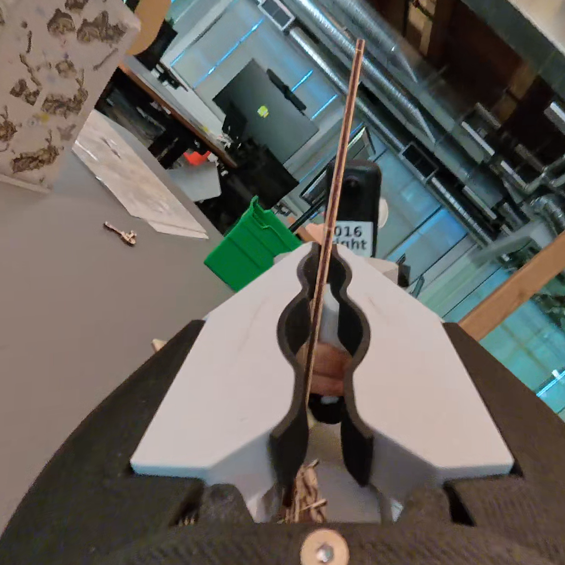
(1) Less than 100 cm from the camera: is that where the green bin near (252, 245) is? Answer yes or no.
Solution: Yes
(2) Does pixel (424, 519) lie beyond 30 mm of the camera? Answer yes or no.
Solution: Yes
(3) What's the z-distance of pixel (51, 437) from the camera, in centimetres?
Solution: 19.4 cm
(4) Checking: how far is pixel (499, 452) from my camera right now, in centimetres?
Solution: 6.2 cm
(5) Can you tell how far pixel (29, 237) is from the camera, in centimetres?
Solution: 29.8 cm
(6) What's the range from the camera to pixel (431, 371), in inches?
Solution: 3.1 in
